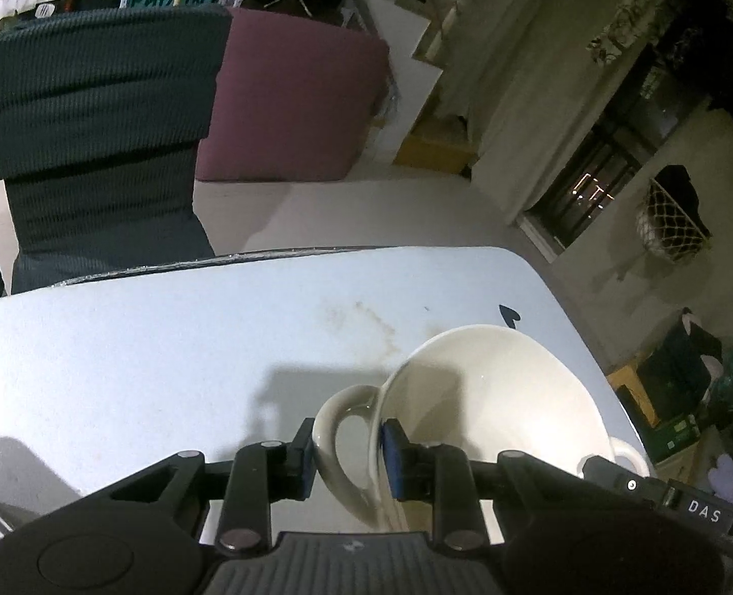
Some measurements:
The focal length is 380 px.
<question>is the cream bowl at 484,400 closer than 40 centimetres to the camera</question>
<answer>yes</answer>
<question>Identify whichever of the desk at 151,355 and the spot at pixel 671,408 lies farther from the camera.</question>
<answer>the spot at pixel 671,408</answer>
<question>How much more remote from the camera is the spot at pixel 652,245 than the spot at pixel 533,310? Don't use digits.</question>
<answer>eighty-seven centimetres</answer>
<question>From this vantage point, how far off is the spot at pixel 443,156? Don't use digits.</question>
<answer>two hundred thirty-one centimetres</answer>
<question>Is distance camera to the spot at pixel 163,241 smaller than 40 centimetres?</question>
<answer>no</answer>
<question>What is the distance between the desk at 151,355 and the cream bowl at 484,400, measured point to point? Don't use digits.</question>
<answer>nineteen centimetres</answer>
<question>camera distance: the spot at pixel 421,48 less than the spot at pixel 400,460?</question>
<answer>no</answer>
<question>what is distance between the spot at pixel 400,460 and the spot at pixel 533,310
Don't use digits.</question>
<answer>thirty centimetres</answer>
